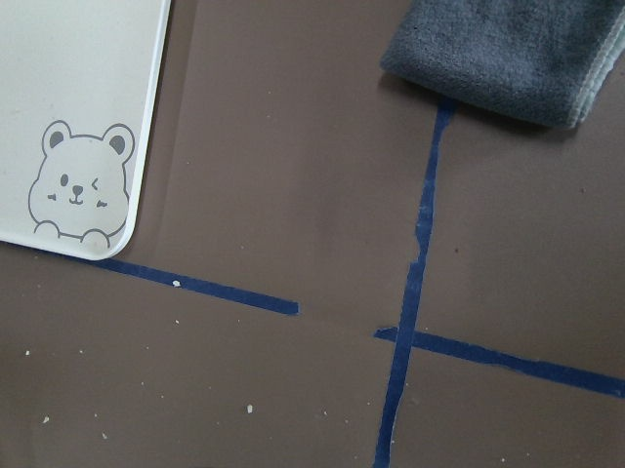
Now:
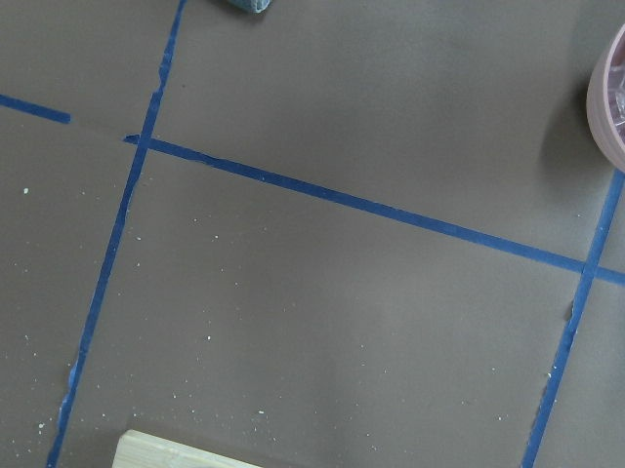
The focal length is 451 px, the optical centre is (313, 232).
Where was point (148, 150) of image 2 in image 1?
[413, 349]
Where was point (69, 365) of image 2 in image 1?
out of view
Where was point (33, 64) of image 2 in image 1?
[246, 241]
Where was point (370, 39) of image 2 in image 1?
out of view
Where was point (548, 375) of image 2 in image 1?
out of view
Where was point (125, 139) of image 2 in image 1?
[377, 334]
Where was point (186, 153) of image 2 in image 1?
[473, 353]
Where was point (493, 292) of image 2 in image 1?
out of view
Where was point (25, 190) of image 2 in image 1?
[249, 408]
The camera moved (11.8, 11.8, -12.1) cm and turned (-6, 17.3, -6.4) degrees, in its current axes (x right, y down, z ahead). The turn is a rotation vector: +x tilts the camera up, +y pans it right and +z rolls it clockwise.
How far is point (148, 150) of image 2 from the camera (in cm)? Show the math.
Match in image 1: (413, 349)
Lens distortion: small
With the camera's turn undone = (413, 349) rotated by (6, -17.3, 6.4) degrees = (264, 301)
Shift in y = 301 - 150 = 151 px
Pixels from centre = 301 - 232 = 69 px
Depth = (focal length * move down - pixels from centre * move ahead) / shift = (451 * 11.8 - 69 * (-12.1)) / 151 = (5321.8 - (-834.9)) / 151 = 6156.7 / 151 = 40.8 cm
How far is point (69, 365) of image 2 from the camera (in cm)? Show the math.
Match in image 1: out of view, so can't triangulate
Depth: about 41.5 cm
